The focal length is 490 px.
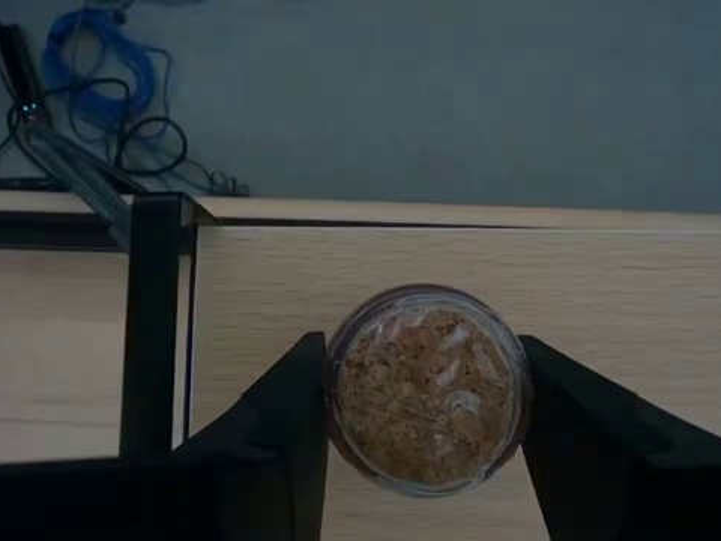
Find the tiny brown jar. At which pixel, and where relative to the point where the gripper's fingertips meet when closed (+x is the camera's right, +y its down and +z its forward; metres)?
[425, 392], offset (-0.004, 0.002, -0.023)

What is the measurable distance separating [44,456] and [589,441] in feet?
1.001

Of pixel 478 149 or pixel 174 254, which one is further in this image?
pixel 478 149

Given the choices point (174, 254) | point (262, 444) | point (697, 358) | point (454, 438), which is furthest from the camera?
point (697, 358)

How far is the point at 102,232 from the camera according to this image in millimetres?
284

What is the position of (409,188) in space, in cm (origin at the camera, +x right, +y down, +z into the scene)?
(10.9, -18.2, 107.9)

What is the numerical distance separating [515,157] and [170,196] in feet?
3.526

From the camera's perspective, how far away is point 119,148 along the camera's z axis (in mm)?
1086

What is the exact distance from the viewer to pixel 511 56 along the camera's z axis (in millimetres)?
1118

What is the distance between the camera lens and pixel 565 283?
14.0 cm

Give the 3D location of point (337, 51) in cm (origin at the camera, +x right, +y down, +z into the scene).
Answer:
(-5.3, -50.3, 112.5)

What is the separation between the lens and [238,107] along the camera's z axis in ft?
3.639

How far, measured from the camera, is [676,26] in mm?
1124

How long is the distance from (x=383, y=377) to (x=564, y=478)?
0.034 metres

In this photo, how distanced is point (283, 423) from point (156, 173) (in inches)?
44.31

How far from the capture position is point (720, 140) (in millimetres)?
1084

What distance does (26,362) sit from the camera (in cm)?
28.3

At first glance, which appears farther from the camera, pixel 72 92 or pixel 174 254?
pixel 72 92
